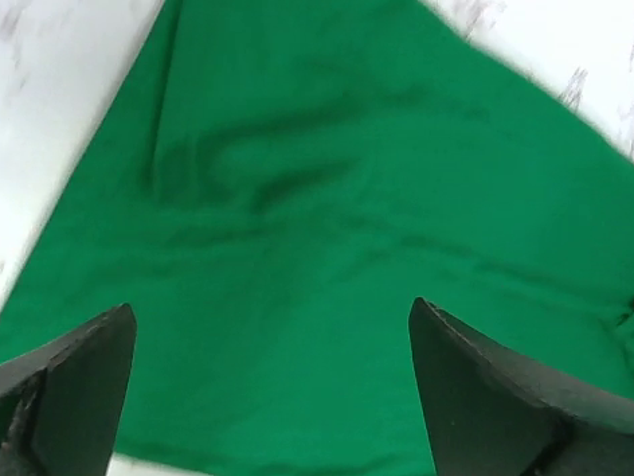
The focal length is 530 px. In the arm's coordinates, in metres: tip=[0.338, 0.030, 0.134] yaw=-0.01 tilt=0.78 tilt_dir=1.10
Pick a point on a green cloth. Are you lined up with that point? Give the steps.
Green cloth: at (348, 194)
Going straight down, the gripper lands at: (169, 243)
Error right in the picture: about 0.101 m
Error up in the picture: about 0.021 m
Picture right, in the arm's axes = (cos(yaw), sin(yaw)) = (cos(-0.01), sin(-0.01)) = (1.000, -0.010)
Picture up, in the arm's axes = (-sin(yaw), cos(yaw)) = (0.010, 1.000)
Move = error right * picture right + error up * picture up = 0.101 * (1.000, -0.010) + 0.021 * (0.010, 1.000) = (0.101, 0.020) m
Goal = tip + move = (0.338, 0.030) + (0.101, 0.020) = (0.439, 0.050) m
Length of the move = sqrt(0.101^2 + 0.020^2) = 0.103 m
Lined up (within 0.02 m)? 0.103 >= 0.02, so no
